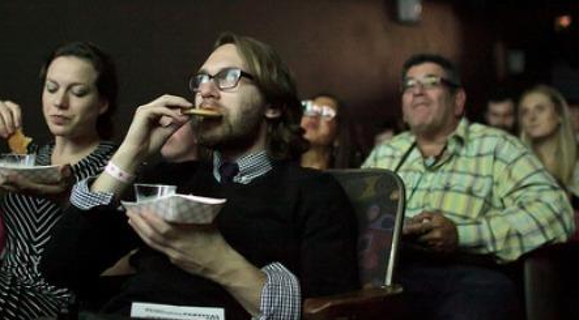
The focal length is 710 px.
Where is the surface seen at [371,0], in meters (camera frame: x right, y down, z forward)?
(0.46, -0.89, 4.07)

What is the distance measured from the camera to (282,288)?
4.58ft

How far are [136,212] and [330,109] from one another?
194cm

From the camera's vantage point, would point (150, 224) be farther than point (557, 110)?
No

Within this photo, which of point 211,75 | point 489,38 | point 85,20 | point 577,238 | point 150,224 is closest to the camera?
point 150,224

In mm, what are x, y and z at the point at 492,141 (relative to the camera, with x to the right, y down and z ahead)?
(650, -58, 2349)

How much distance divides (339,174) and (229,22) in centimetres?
85

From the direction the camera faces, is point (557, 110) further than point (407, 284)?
Yes

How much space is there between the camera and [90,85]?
186 centimetres

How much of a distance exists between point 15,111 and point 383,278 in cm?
95

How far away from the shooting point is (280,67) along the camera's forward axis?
167 cm

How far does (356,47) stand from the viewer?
3.83m

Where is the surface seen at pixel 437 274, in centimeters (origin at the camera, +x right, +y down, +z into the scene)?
(44, 34, 213)

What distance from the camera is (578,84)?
6.40 meters

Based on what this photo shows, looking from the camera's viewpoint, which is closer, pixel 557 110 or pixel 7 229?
pixel 7 229

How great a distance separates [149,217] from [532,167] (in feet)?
4.67

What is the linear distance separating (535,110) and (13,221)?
8.03 feet

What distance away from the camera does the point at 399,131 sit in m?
4.13

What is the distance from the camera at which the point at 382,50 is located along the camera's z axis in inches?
165

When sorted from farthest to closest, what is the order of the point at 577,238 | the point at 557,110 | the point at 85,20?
1. the point at 557,110
2. the point at 577,238
3. the point at 85,20

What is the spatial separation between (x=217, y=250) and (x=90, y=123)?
69 centimetres

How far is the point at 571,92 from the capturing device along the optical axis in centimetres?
637

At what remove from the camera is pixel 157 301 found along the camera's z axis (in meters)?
1.46
